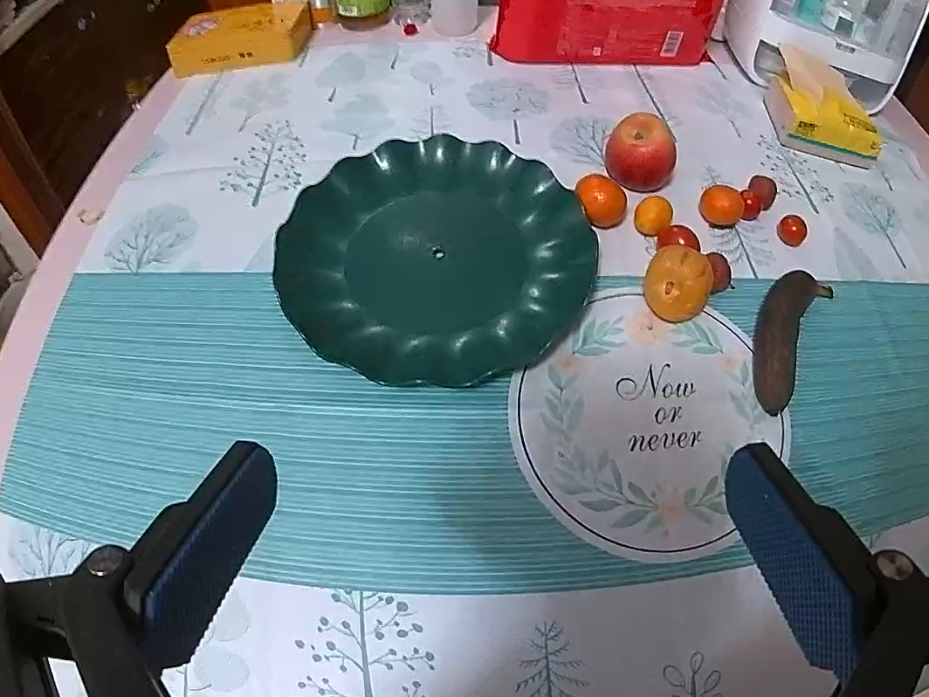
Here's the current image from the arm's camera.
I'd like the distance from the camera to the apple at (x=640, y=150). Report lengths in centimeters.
44.1

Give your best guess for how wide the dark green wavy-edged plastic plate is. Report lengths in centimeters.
24.0

